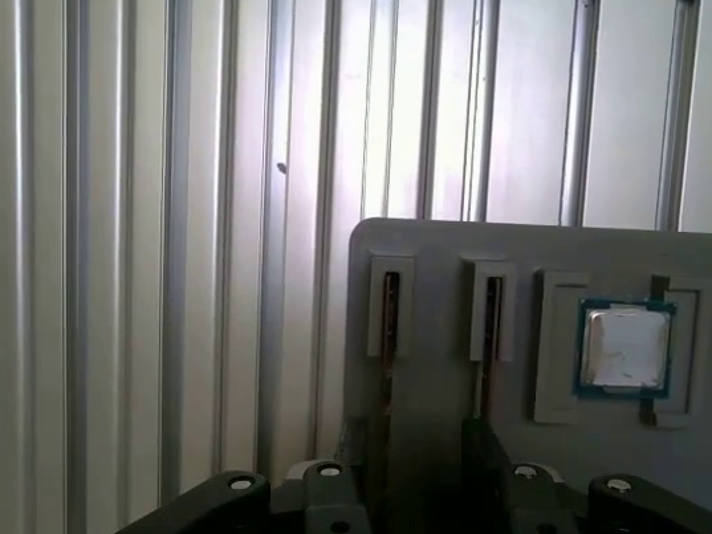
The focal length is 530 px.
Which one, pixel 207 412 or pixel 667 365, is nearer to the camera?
pixel 667 365

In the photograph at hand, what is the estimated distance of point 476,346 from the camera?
0.182m

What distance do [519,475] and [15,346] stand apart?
0.677ft

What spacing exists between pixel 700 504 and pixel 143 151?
266 millimetres

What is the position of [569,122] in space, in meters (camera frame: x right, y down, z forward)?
(0.084, -0.057, 0.205)

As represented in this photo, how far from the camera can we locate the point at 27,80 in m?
0.213

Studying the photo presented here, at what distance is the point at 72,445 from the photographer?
219 mm

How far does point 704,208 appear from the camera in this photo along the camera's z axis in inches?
8.02

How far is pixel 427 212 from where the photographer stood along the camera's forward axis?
0.683 feet

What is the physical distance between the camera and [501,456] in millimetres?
124

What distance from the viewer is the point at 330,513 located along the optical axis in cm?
9.3

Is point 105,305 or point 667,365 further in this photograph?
point 105,305

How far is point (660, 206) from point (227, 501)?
0.195 meters

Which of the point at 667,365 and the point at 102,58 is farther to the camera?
the point at 102,58

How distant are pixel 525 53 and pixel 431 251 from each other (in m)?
0.086

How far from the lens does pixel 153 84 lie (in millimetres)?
211

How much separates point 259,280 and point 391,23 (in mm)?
114

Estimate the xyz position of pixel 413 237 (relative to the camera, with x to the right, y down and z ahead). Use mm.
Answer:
(22, -11, 201)

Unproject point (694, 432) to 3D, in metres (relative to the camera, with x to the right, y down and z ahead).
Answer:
(0.136, 0.066, 0.200)

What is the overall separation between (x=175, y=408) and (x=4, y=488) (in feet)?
0.267

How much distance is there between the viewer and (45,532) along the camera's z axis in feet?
0.725
